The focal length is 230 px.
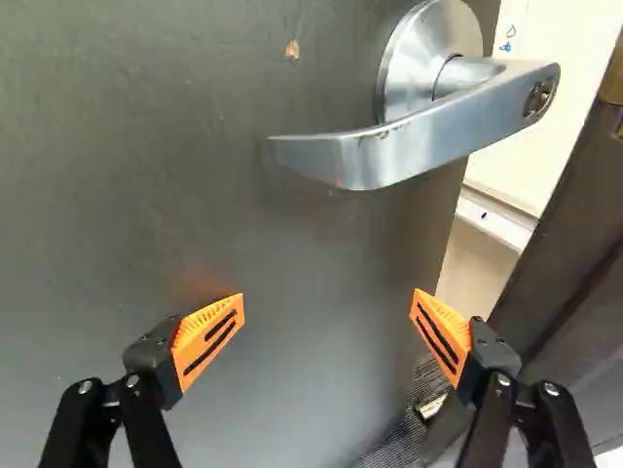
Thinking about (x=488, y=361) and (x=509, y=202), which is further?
(x=509, y=202)

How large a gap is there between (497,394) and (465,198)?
25.02 inches

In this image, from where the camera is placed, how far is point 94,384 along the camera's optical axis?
0.100 meters

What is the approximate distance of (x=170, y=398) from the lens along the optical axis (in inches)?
4.38

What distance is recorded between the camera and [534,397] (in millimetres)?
99

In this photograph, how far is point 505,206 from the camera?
55.2 centimetres

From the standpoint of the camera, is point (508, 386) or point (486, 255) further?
point (486, 255)

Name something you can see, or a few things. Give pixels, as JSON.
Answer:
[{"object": "dark ribbed mat", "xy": [395, 448]}, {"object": "silver metal lever handle", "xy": [409, 141]}]

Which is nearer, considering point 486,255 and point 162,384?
point 162,384

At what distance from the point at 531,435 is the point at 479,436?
4.1cm

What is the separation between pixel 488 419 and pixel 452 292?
0.992 m

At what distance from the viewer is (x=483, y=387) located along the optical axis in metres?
0.107

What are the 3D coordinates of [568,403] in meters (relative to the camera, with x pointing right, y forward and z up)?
(0.102, 0.091, -0.065)

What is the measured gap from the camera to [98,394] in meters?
0.095

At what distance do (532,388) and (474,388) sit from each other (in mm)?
24

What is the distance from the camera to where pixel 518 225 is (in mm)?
507

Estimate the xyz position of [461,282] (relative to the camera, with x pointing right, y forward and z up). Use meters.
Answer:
(0.551, 0.899, -0.146)

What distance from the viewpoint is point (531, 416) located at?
0.323 feet
